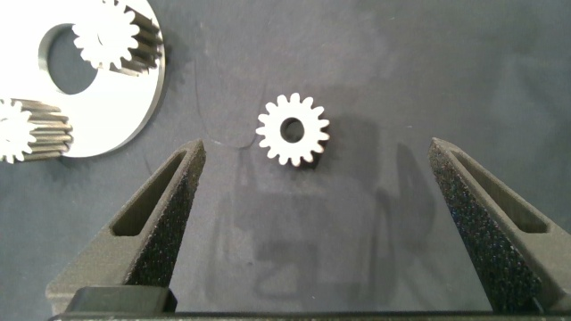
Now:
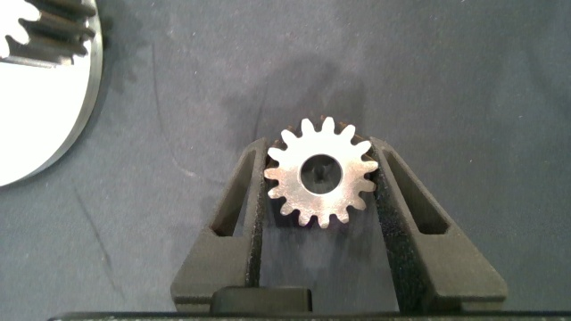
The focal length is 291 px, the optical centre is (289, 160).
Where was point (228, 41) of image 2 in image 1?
[241, 55]
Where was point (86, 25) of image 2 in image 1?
[157, 49]
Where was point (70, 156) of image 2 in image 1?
[142, 134]
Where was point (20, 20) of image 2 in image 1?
[128, 48]
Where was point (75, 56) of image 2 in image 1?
[150, 69]
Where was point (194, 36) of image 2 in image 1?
[220, 53]
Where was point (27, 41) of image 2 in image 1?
[130, 59]
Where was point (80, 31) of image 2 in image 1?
[154, 53]
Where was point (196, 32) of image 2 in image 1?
[221, 50]
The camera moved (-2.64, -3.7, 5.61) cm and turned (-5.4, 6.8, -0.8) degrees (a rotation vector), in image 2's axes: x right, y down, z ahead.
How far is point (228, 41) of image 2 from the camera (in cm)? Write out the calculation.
Match in image 1: (241, 55)
Lens distortion: small
With the camera's turn undone = (241, 55) rotated by (5.4, -6.8, 0.8) degrees = (204, 18)
Shift in x = 204 - 228 = -24 px
Pixels from centre = 204 - 289 = -85 px
Depth = (focal length * move right - pixels from centre * move ahead) / shift = (291 * (-2.64) - (-85) * 5.61) / (-24) = (-768.24 - (-476.85)) / (-24) = -291.39 / (-24) = 12.1 cm
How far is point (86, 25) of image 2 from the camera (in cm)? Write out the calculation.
Match in image 1: (157, 49)
Lens distortion: small
With the camera's turn undone = (157, 49) rotated by (5.4, -6.8, 0.8) degrees = (108, 5)
Shift in x = 108 - 86 = 22 px
Pixels from centre = 108 - 289 = -181 px
Depth = (focal length * move right - pixels from centre * move ahead) / shift = (291 * (-2.64) - (-181) * 5.61) / 22 = (-768.24 - (-1015.41)) / 22 = 247.17 / 22 = 11.2 cm
